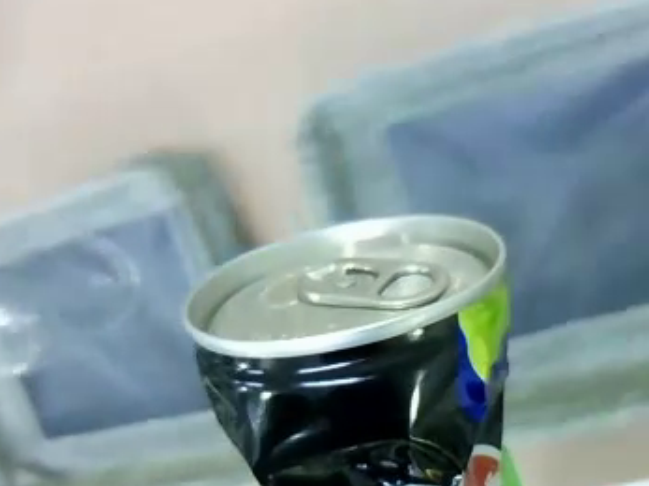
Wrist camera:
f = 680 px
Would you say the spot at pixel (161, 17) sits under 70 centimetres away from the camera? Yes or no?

yes

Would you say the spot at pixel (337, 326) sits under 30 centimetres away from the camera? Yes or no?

yes

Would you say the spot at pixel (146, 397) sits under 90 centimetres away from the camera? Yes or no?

yes

